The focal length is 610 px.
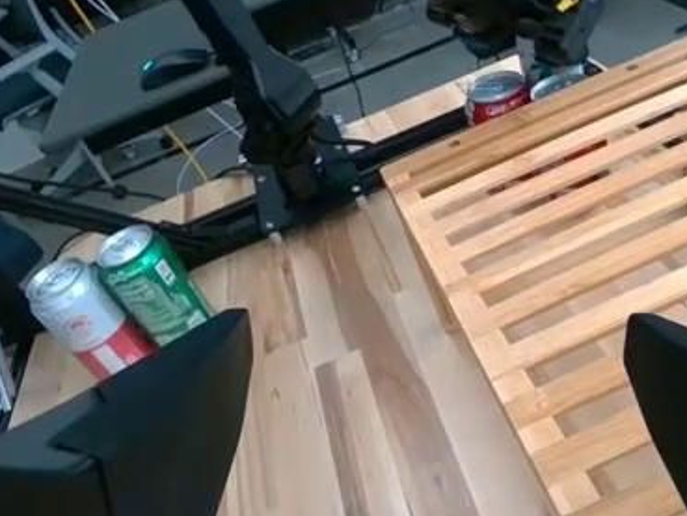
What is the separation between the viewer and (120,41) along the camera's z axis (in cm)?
135.8

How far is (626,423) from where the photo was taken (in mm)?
232

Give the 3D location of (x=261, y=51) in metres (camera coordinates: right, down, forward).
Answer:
(-0.081, -0.207, 0.602)

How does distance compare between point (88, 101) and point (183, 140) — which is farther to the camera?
point (183, 140)

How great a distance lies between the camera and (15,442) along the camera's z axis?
0.213 ft

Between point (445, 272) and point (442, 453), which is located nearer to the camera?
point (445, 272)

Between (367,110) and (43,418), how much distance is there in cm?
270.0

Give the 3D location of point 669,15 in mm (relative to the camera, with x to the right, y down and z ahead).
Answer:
(1378, -1026, 2388)

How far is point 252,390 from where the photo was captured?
0.555m

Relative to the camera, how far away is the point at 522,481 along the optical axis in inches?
15.92

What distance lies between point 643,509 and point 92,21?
3.268 meters

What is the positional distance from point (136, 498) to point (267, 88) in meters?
0.573

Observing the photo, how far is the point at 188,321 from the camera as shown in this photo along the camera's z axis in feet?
1.971

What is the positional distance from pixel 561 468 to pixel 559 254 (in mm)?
118

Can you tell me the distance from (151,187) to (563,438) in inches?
112.22

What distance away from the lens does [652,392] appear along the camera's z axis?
0.309 feet

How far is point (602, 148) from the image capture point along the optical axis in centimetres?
35.8

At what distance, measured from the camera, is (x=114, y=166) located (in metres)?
3.202

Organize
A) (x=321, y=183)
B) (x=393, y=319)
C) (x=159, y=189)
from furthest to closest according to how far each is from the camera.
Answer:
1. (x=159, y=189)
2. (x=321, y=183)
3. (x=393, y=319)

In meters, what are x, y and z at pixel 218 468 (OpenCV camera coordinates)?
(-0.018, 0.031, 0.092)

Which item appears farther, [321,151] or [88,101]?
[88,101]

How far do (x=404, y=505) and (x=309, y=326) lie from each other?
20.9 cm

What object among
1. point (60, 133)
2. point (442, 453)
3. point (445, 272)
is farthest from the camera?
point (60, 133)
